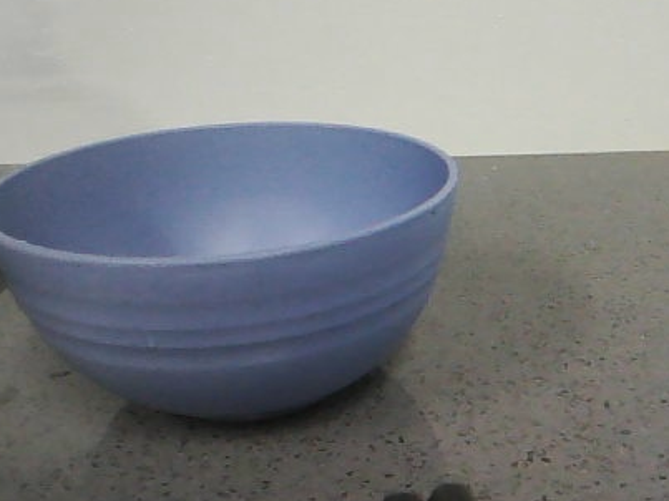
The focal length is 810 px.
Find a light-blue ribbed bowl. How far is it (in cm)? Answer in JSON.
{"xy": [218, 266], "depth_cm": 20.1}
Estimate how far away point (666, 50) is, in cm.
55.8
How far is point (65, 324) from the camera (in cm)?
22.3
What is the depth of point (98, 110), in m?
0.545
